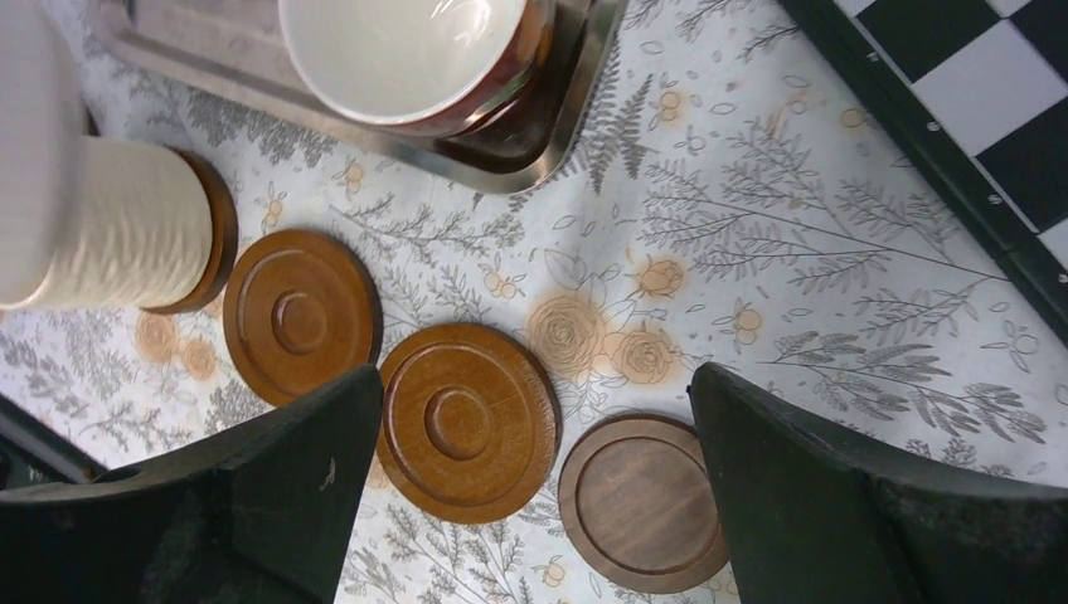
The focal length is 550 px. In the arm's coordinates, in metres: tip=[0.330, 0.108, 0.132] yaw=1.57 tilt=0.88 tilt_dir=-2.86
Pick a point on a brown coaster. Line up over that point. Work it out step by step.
Brown coaster: pixel (469, 441)
Where the gripper would land: (621, 333)
Gap right in the picture: about -0.082 m
Gap up in the picture: about -0.060 m
Picture right, in the arm's axes = (cos(yaw), sin(yaw)) = (cos(1.57), sin(1.57)) = (0.001, 1.000)
Picture up, in the arm's axes = (-sin(yaw), cos(yaw)) = (-1.000, 0.001)
Move = gap right * picture right + gap up * picture up = -0.082 * (0.001, 1.000) + (-0.060) * (-1.000, 0.001) = (0.060, -0.082) m
New position = tip + move = (0.330, 0.108) + (0.060, -0.082) = (0.390, 0.026) m
Distance to move = sqrt(0.060^2 + (-0.082)^2) = 0.102 m
Lined up already (within 0.02 m)? 0.102 >= 0.02, so no
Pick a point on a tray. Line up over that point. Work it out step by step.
Tray: pixel (209, 43)
Where the gripper would land: (621, 333)
Gap right in the picture: about -0.258 m
Gap up in the picture: about 0.178 m
Picture right, in the arm's axes = (cos(yaw), sin(yaw)) = (cos(1.57), sin(1.57)) = (0.001, 1.000)
Picture up, in the arm's axes = (-sin(yaw), cos(yaw)) = (-1.000, 0.001)
Move = gap right * picture right + gap up * picture up = -0.258 * (0.001, 1.000) + 0.178 * (-1.000, 0.001) = (-0.178, -0.258) m
New position = tip + move = (0.330, 0.108) + (-0.178, -0.258) = (0.152, -0.150) m
Distance to move = sqrt((-0.178)^2 + (-0.258)^2) = 0.313 m
Lined up already (within 0.02 m)? 0.313 >= 0.02, so no
